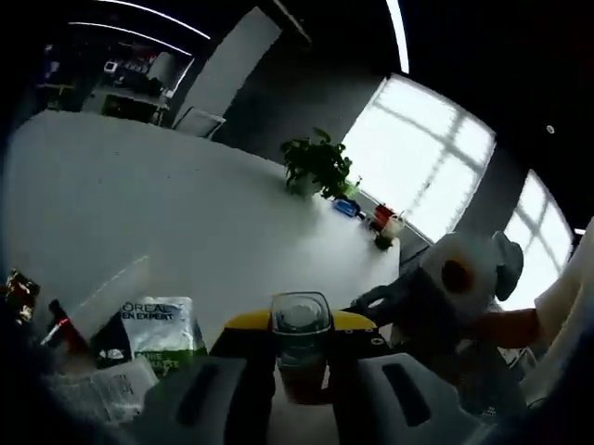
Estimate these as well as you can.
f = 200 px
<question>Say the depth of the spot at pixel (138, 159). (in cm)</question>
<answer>about 35 centimeters</answer>
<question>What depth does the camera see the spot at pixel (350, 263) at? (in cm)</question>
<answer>about 53 centimeters</answer>
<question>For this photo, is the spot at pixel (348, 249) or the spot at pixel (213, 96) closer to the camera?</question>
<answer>the spot at pixel (348, 249)</answer>
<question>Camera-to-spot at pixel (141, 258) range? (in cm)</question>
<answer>about 18 centimeters</answer>
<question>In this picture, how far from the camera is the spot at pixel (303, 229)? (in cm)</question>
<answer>about 57 centimeters</answer>
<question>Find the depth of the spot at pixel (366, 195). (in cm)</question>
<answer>about 231 centimeters</answer>
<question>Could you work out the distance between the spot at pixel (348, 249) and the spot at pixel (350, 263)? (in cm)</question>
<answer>about 10 centimeters</answer>
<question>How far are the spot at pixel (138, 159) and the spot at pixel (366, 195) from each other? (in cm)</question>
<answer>about 231 centimeters</answer>
